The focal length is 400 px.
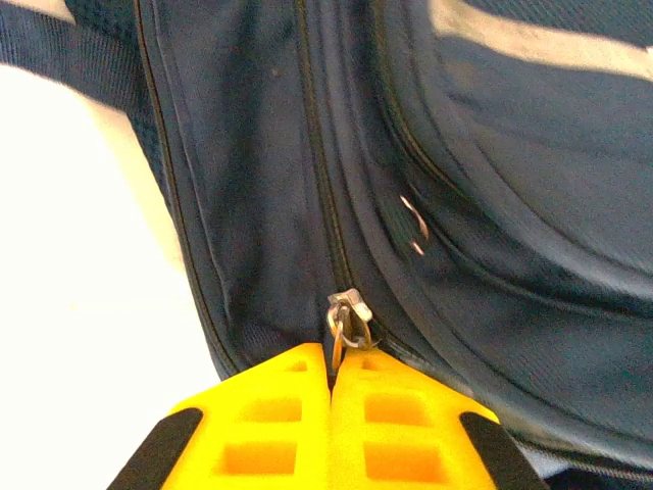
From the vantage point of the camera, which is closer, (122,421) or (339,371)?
(339,371)

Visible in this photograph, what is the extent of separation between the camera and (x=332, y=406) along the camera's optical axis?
67 mm

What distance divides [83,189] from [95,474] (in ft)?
0.374

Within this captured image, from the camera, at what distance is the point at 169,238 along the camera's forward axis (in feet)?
0.560

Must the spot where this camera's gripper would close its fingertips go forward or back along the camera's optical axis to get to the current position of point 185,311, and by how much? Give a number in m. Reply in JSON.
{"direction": "forward", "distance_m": 0.077}

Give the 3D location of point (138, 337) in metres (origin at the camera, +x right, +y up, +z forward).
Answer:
(-0.078, -0.039, 0.165)

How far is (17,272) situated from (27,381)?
1.65 inches

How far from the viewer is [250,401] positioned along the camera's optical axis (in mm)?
70

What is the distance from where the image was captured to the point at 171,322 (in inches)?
6.69

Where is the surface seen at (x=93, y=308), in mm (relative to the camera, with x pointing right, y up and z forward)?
(-94, -26, 160)

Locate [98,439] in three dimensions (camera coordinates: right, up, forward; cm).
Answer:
(-9.1, -7.9, 15.8)

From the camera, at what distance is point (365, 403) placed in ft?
0.226

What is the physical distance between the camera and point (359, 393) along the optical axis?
0.070m

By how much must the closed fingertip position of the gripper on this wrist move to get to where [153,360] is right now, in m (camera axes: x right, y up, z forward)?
(-0.073, -0.020, 0.072)

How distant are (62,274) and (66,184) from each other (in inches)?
1.41

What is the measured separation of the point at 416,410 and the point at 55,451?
15.6cm

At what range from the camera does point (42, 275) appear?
15.4cm

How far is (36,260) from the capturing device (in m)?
0.154

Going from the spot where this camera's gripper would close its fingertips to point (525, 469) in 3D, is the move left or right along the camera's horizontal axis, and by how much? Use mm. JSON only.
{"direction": "right", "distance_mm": 25}

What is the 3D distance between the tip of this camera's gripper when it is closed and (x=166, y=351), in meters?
0.102

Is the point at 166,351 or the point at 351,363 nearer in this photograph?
the point at 351,363

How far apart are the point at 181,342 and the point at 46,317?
0.052 meters

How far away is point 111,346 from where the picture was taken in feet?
0.530

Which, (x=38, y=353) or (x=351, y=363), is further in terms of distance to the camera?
(x=38, y=353)
